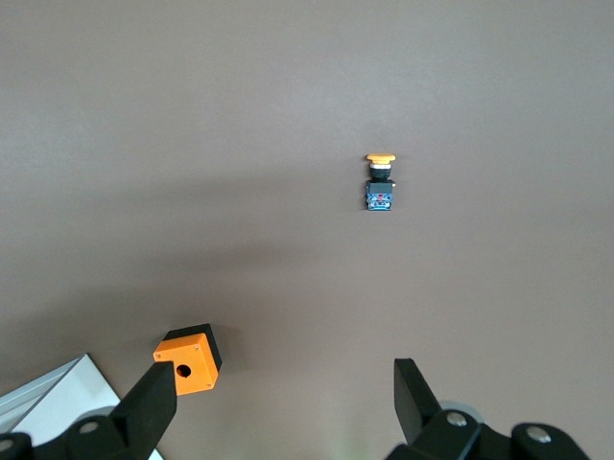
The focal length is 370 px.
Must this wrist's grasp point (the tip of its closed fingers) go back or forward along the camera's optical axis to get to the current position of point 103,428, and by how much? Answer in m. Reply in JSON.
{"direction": "back", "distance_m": 0.059}

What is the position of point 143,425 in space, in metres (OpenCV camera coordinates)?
(-0.055, 0.064, 0.122)

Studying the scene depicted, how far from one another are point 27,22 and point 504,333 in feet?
2.725

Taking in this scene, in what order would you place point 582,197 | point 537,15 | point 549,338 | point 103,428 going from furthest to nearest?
point 549,338 > point 582,197 > point 537,15 > point 103,428

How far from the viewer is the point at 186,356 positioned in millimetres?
540

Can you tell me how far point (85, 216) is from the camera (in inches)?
21.71

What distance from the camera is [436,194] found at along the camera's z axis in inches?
21.58

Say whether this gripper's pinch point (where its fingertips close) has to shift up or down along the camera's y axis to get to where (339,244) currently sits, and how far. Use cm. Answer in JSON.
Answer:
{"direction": "up", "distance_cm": 3.9}

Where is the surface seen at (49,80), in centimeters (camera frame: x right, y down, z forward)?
(-35.6, -20.7, 50.4)

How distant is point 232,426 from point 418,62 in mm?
655

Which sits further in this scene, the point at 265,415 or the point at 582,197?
the point at 265,415

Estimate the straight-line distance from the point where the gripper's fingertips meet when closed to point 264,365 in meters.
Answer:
0.485

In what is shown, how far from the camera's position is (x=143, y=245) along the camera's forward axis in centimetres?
56.3

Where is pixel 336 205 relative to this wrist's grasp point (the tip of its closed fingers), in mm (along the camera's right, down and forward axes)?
(51, -98, 387)

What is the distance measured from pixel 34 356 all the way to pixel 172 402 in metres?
0.618

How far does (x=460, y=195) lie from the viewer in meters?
0.549

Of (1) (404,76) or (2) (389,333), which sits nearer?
(1) (404,76)

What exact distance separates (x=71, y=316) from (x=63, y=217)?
16.5cm

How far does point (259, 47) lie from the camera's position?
0.496 meters

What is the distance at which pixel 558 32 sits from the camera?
0.494m

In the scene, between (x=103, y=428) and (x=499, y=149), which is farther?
(x=499, y=149)

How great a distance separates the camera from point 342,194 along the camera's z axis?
0.547m

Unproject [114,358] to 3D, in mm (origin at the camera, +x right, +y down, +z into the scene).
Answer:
(-323, 212, 610)

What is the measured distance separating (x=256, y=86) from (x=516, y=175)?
0.396 meters

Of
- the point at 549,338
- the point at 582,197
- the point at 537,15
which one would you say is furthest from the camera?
the point at 549,338

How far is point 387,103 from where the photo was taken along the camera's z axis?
20.29 inches

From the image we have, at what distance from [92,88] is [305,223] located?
351mm
